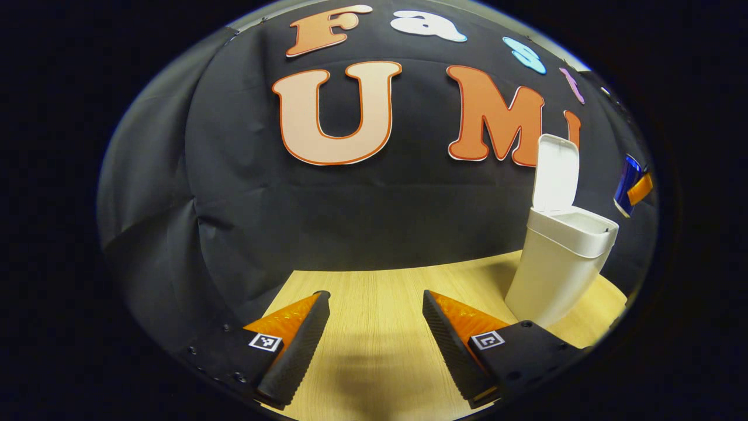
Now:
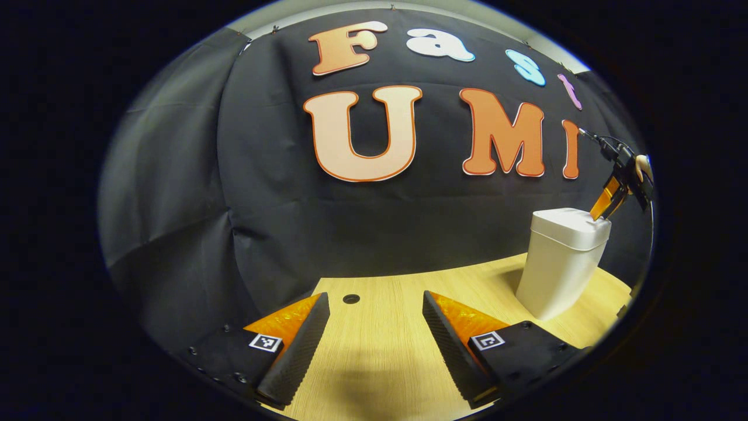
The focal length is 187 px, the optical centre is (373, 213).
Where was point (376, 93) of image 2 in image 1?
[349, 70]
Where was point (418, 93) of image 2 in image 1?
[397, 68]
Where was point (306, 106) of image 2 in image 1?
[275, 87]
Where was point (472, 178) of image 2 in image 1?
[460, 164]
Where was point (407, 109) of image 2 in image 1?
[383, 84]
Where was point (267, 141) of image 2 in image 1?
[235, 125]
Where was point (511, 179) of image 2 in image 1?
[505, 167]
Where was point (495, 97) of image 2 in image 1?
[488, 77]
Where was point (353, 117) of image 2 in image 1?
[324, 96]
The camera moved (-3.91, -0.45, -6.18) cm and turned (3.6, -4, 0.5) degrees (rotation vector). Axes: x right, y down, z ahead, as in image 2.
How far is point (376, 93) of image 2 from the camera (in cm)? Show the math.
Same point in image 1: (349, 70)
Lens distortion: too large to triangulate
Depth by eye ~ 42.0 cm
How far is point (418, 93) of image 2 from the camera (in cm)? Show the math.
Same point in image 1: (397, 68)
Lens distortion: too large to triangulate
Depth by eye ~ 41.8 cm
